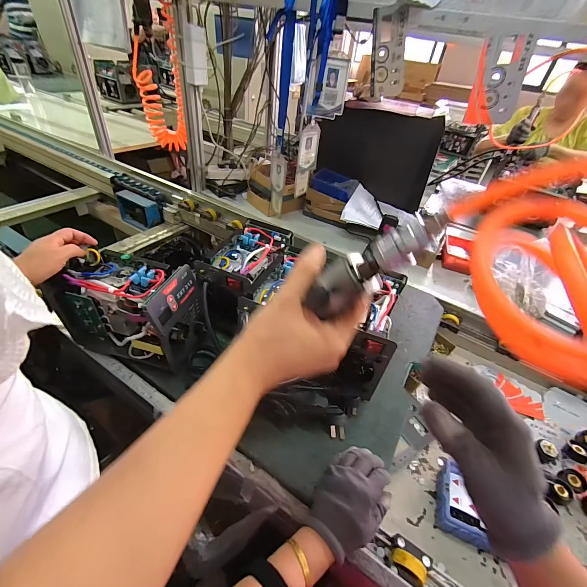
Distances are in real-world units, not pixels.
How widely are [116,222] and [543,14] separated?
4.862 feet

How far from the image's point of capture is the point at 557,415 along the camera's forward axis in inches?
27.10

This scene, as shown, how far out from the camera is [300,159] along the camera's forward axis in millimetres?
808

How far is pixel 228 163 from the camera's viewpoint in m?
1.135

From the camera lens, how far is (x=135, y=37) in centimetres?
89.0

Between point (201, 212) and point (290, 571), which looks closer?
point (290, 571)

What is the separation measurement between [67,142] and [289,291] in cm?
152.6

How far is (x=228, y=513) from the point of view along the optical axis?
697 mm

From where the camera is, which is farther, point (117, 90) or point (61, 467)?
point (117, 90)

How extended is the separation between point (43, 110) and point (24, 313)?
9.107 feet

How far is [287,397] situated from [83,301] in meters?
0.363

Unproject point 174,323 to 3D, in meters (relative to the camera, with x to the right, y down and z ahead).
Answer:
(-0.194, 0.049, 0.488)

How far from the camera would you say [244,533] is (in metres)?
0.478

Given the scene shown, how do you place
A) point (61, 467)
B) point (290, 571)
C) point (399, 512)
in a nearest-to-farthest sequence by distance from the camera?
point (61, 467) → point (290, 571) → point (399, 512)

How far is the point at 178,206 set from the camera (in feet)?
3.595

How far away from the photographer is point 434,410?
24.1 centimetres

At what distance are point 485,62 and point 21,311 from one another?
759mm

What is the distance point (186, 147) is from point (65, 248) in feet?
2.524

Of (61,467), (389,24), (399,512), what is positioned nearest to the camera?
(61,467)

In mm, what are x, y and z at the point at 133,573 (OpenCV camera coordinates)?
(-78, 137, 146)

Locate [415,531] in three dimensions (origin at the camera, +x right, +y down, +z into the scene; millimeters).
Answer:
(192, 374, 471)

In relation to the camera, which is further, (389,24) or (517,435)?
(389,24)

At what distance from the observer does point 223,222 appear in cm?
105.4
